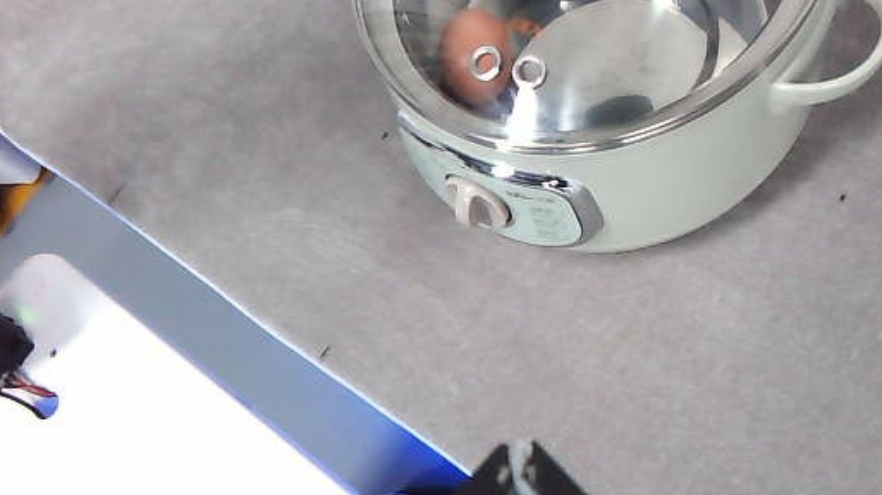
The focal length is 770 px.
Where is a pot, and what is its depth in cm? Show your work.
Pixel: (643, 179)
Endpoints: (384, 79), (867, 79)
Size in pixels = 867 - 384 = 483 px
True size ≈ 22.4 cm
Depth = focal length * true size / size in pixels = 770 * 22.4 / 483 = 35.7 cm
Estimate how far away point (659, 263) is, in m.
0.466
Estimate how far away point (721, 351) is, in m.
0.442
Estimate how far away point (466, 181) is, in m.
0.393
